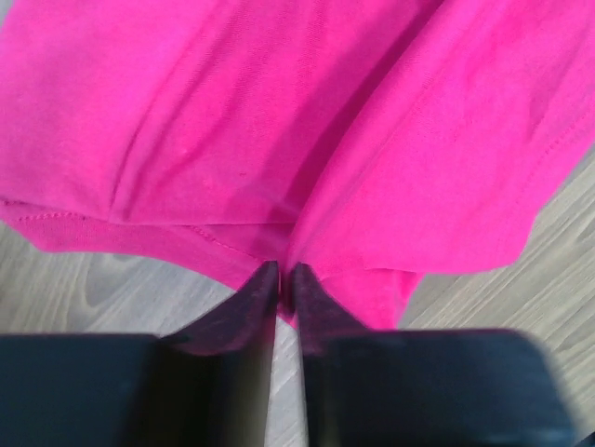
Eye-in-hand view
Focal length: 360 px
**From the camera, how far is the shirt seen at <280, 112> in cm? Spell it out.**
sixteen centimetres

**From the camera, how far is pixel <376, 383> in cm? Spell it out.**
three centimetres

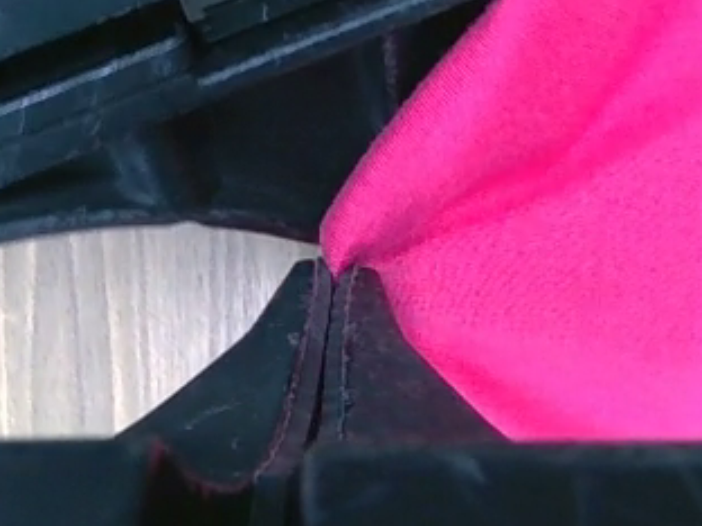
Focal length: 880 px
**From the camera, how far is pixel <246, 239> in cm? Spell it out.**
twenty-one centimetres

**From the camera, how far is pixel <100, 14> in cm? Spell it out.**
ten centimetres

